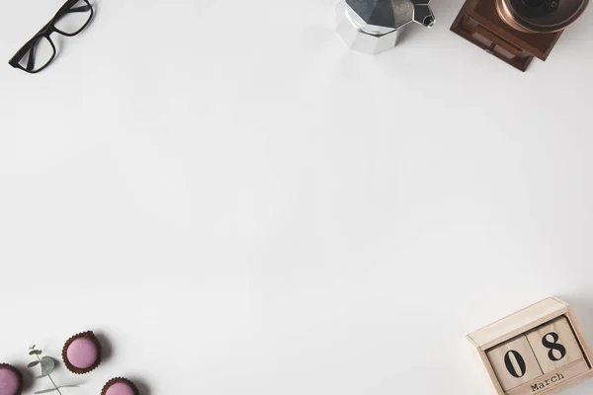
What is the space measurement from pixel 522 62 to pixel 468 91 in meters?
0.10

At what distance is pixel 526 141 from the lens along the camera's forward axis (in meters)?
0.93

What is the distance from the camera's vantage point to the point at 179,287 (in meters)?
0.97

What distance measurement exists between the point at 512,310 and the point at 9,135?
36.0 inches

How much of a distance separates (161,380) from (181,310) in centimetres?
13

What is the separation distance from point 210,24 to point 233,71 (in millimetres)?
88

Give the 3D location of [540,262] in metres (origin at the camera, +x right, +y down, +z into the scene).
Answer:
(0.41, 0.11, 0.94)

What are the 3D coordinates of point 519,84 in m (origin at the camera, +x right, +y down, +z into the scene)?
(0.37, -0.19, 0.93)

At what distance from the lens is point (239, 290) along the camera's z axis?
38.0 inches

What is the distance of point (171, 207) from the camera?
3.17 ft

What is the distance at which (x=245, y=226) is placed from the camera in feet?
3.15

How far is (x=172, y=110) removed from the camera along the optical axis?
0.96m

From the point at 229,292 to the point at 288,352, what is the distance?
0.47 feet

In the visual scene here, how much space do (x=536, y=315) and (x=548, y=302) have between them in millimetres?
49

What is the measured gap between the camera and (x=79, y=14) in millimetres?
957

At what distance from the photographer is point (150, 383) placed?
0.98 metres

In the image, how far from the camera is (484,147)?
3.07 feet

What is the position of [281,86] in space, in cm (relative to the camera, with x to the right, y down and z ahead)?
(-3, -19, 94)
